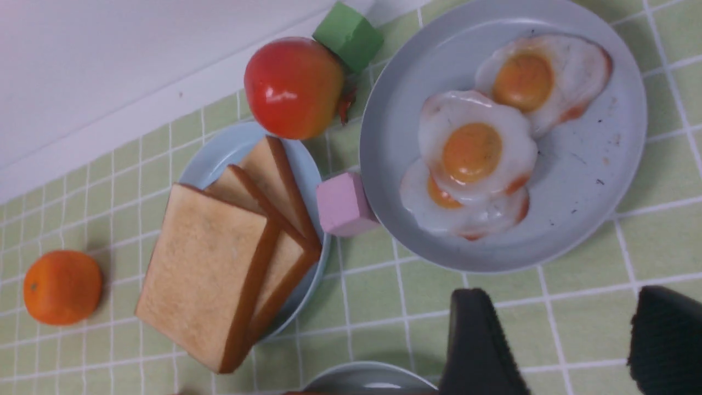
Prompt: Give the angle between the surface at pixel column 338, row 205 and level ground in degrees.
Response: 1

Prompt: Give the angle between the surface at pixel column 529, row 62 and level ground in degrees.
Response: 14

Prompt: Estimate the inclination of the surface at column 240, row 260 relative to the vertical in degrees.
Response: 87

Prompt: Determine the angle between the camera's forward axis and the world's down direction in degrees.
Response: 35

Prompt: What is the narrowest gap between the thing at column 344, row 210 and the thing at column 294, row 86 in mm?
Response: 40

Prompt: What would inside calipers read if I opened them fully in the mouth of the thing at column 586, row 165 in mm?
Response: 175

